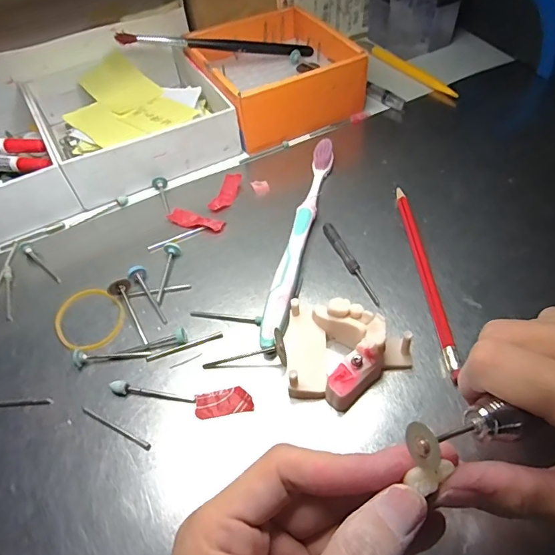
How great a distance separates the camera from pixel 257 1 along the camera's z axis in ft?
1.377

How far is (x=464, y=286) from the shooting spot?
26.5 centimetres

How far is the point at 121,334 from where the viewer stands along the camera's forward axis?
26.5 cm

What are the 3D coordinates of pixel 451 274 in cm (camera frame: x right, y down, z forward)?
(11.1, -0.2, 27.1)

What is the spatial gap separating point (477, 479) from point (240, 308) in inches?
6.49

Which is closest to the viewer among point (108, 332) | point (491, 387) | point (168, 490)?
point (491, 387)

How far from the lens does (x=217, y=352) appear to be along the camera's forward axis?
0.822 feet

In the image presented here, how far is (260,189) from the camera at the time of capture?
33.5 cm

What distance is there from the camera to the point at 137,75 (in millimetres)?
401

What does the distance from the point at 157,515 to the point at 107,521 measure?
0.073 ft

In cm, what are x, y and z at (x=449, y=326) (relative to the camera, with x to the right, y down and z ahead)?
(9.8, 2.8, 24.2)

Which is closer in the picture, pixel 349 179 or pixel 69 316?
pixel 69 316

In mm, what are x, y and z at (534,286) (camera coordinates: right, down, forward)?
(160, 6, 260)

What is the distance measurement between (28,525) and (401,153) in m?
0.337

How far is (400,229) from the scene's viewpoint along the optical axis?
0.974ft

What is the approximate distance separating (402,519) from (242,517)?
0.172 ft

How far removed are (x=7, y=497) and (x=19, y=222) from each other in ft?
0.614

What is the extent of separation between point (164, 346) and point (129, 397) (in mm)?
33

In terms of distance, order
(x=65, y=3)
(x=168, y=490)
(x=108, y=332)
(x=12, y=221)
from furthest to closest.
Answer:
(x=65, y=3) > (x=12, y=221) > (x=108, y=332) > (x=168, y=490)

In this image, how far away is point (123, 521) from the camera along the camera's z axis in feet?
0.658

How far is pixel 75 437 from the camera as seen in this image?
228mm

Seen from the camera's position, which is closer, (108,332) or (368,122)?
(108,332)

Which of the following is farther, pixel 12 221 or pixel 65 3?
pixel 65 3
